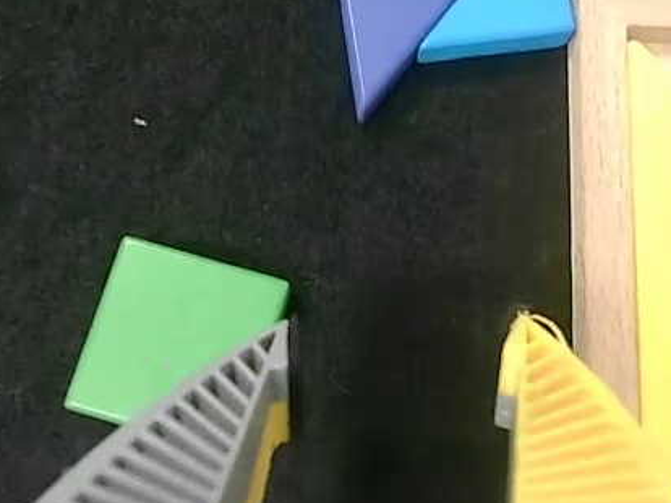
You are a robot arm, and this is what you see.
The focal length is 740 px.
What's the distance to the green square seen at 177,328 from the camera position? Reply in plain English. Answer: Its depth is about 146 mm.
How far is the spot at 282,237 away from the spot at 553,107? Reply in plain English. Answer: It's about 66 mm.
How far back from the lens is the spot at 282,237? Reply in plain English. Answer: It's about 158 mm away.
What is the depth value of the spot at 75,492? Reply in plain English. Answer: Depth: 89 mm.
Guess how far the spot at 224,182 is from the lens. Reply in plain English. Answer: The depth is 160 mm.
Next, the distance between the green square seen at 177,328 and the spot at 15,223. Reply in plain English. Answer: I'd say 45 mm.
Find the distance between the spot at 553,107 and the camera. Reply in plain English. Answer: Estimated at 163 mm.
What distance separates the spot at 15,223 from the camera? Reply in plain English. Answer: I'd say 159 mm.
